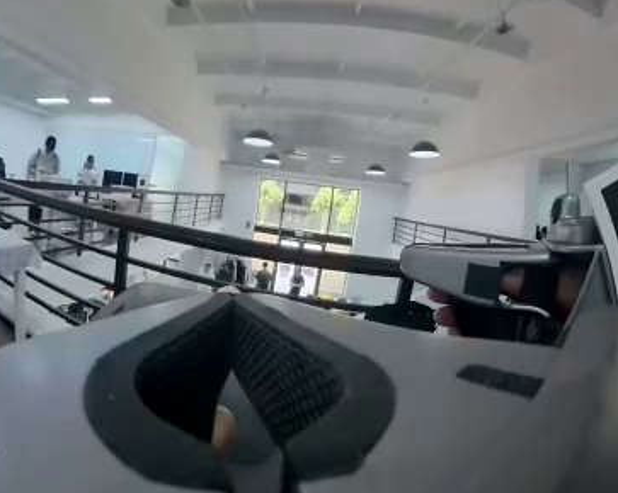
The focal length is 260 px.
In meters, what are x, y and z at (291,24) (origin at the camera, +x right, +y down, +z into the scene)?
(-0.037, -3.064, 2.765)

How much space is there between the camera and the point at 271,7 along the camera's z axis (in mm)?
2440

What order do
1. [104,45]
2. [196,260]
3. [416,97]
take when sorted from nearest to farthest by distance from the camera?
[104,45]
[416,97]
[196,260]

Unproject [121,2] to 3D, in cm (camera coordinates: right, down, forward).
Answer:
(-198.6, -270.9, 147.3)

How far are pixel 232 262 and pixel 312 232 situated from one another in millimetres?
2698

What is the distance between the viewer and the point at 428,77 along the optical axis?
4.19m

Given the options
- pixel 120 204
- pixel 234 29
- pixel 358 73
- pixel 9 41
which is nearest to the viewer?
pixel 9 41

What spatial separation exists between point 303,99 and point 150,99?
3535 millimetres

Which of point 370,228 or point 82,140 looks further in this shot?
point 370,228

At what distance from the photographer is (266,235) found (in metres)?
7.41

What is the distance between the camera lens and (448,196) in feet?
20.66

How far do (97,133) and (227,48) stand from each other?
353.6 cm

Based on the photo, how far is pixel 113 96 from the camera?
81.47 inches

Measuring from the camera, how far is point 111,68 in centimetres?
179.6

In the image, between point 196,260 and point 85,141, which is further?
point 196,260

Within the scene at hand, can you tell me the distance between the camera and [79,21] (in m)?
1.09

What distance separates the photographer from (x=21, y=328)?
92.6 cm

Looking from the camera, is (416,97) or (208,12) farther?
(416,97)

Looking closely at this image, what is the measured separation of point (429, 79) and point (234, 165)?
5.25 metres

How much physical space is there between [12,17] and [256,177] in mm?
6500

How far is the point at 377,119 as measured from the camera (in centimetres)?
592.4

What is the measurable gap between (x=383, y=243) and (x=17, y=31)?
868.4 centimetres

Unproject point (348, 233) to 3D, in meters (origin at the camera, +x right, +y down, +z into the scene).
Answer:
(1.136, -0.352, 7.778)
